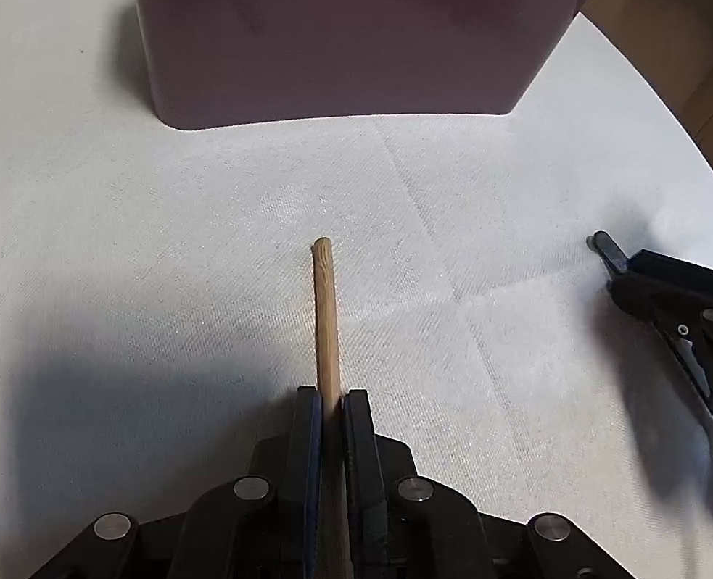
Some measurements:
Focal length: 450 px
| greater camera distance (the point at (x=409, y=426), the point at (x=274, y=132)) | The point at (x=274, y=132). |
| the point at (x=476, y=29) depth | 0.152 metres. |
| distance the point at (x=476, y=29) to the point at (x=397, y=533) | 0.173 metres. |
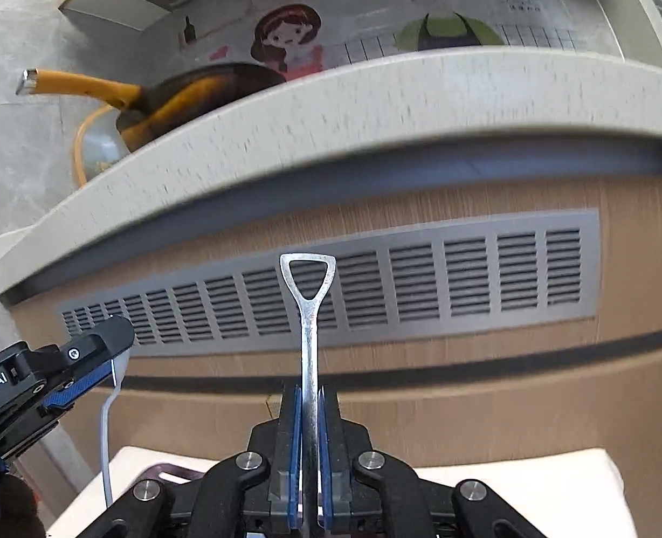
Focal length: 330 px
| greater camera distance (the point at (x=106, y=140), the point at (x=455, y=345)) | The point at (x=106, y=140). |
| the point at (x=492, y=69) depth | 0.155 metres. |
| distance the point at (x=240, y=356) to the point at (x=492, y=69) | 0.289 metres. |
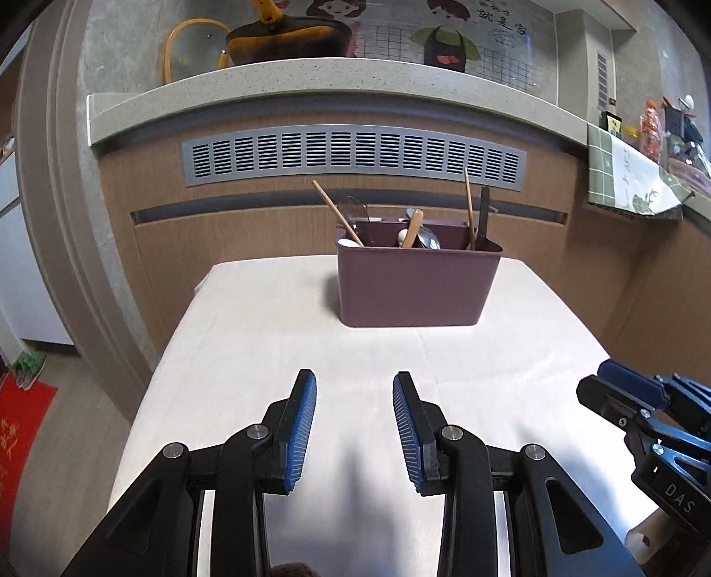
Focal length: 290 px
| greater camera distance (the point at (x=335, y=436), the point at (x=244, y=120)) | The point at (x=244, y=120). |
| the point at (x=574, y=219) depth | 0.481 metres. |
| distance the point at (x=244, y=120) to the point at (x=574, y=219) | 0.671 metres. |
